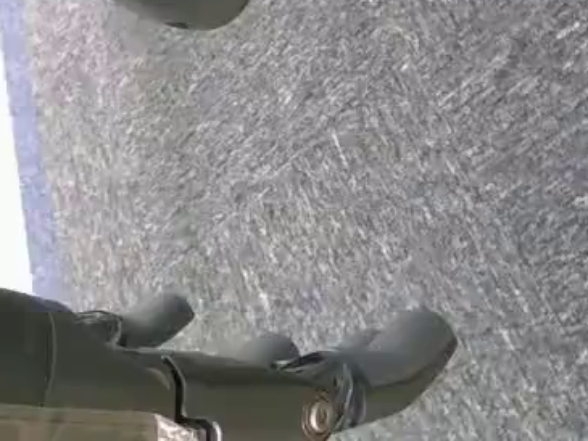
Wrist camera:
(1) Quick one: the spot at pixel [73, 82] nearer the lens than the spot at pixel [348, 89]?
Solution: Nope
(2) How far does the spot at pixel [87, 263] lie from the point of view of this shot (cm)? No need to be exact.
Solution: Around 123 cm
(3) farther from camera: the spot at pixel [564, 396] than the spot at pixel [74, 235]?
Solution: Nope
(4) What's the z-distance of the spot at pixel [189, 197] from the camera (cm)? No need to be exact.
Solution: Around 105 cm
(5) Is the gap between the camera and the spot at pixel [111, 211] smaller than 200 cm?
Solution: Yep
(6) I'd like to know the distance between the spot at pixel [189, 197] and the spot at pixel [111, 211]. [cm] No need to be exact.
Solution: Around 22 cm
